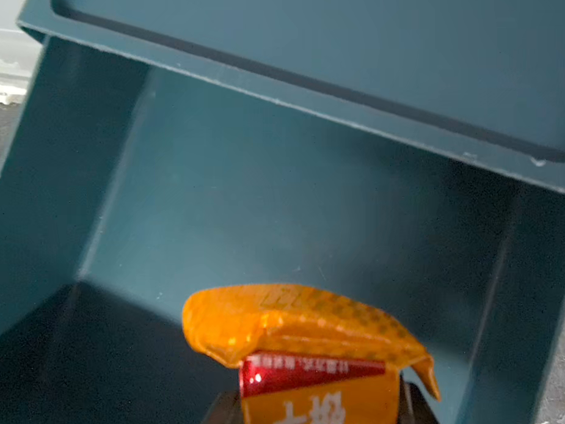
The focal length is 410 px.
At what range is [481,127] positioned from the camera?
10.5 cm

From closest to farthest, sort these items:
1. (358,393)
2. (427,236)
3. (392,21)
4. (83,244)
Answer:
(358,393)
(392,21)
(427,236)
(83,244)

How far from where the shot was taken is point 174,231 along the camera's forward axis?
196 mm

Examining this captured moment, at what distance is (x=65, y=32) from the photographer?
5.48 inches

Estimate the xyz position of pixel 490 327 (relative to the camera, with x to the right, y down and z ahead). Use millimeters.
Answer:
(84, 43, 161)

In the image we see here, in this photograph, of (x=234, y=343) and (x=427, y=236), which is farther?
(x=427, y=236)

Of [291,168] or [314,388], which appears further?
[291,168]

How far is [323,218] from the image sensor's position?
7.04 inches

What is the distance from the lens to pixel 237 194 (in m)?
0.189

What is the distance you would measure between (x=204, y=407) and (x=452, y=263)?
0.121 m

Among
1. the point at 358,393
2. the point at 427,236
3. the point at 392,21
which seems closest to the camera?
the point at 358,393

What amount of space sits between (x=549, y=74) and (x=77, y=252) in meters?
0.199

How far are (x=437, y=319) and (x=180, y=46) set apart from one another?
0.449 ft

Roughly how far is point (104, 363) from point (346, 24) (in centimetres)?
17.3

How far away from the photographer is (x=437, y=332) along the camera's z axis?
0.549 feet

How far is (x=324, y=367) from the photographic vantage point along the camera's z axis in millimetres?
81

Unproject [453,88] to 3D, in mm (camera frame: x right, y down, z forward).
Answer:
(47, -32, 109)

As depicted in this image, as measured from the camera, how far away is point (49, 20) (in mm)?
141

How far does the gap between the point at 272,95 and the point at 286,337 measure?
0.064 metres

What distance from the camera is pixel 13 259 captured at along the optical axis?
173 mm

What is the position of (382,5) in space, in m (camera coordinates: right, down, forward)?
(0.030, -0.058, 0.118)

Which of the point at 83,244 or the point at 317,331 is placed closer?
the point at 317,331
